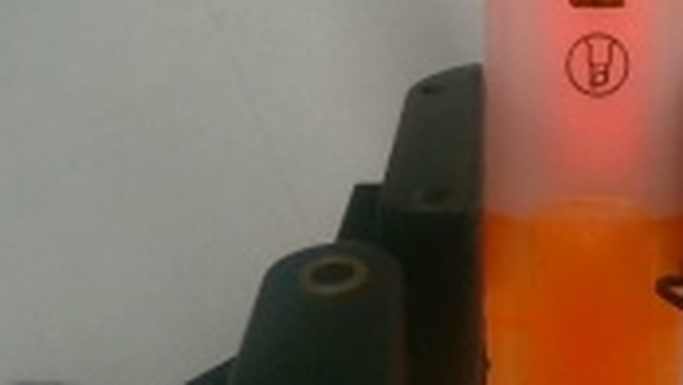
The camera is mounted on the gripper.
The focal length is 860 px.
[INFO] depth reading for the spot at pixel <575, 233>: 8 centimetres.
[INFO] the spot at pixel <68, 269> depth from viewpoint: 20 centimetres.
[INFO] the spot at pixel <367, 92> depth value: 20 centimetres.
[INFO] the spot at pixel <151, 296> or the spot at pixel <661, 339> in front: The spot at pixel <661, 339>.
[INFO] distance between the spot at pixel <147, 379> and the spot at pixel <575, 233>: 13 centimetres.
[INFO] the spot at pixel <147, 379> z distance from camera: 19 centimetres.
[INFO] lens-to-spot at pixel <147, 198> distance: 20 centimetres.
